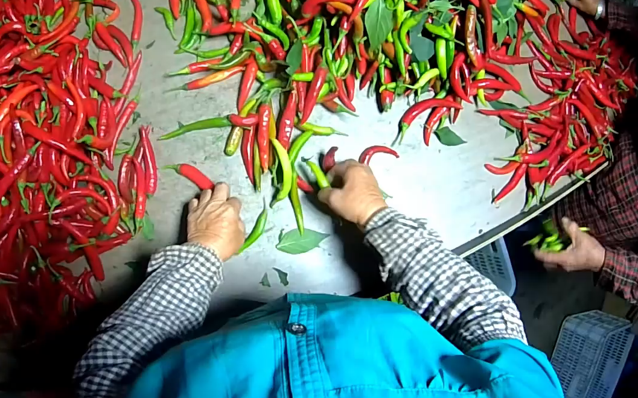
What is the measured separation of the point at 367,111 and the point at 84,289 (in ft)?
1.909

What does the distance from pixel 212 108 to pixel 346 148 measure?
0.769 ft

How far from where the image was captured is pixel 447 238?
2.039ft

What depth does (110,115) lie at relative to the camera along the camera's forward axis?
0.541 m

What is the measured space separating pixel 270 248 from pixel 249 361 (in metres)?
0.348

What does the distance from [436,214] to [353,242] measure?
15.5cm

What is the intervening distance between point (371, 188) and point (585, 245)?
0.445 metres

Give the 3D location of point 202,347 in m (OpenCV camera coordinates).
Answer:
(-0.090, 0.123, 0.277)

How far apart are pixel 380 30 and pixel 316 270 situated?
1.301 ft

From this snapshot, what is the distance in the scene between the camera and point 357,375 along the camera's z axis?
0.232 meters

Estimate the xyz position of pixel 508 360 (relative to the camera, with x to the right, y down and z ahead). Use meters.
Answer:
(0.164, 0.133, 0.260)

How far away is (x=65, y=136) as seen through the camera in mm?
492

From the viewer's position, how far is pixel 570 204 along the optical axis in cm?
78.7

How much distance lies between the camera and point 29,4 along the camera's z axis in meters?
0.483

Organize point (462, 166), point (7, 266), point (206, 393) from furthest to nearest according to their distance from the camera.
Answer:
point (462, 166)
point (7, 266)
point (206, 393)

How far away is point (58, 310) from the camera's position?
49.7 centimetres

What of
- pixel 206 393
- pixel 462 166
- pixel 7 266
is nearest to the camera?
pixel 206 393

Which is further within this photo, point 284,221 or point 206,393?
point 284,221

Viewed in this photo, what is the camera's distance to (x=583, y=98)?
67.0 cm

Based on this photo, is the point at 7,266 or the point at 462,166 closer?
the point at 7,266

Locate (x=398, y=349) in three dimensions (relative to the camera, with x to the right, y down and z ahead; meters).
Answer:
(0.064, 0.113, 0.261)

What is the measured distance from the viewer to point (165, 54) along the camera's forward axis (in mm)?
577
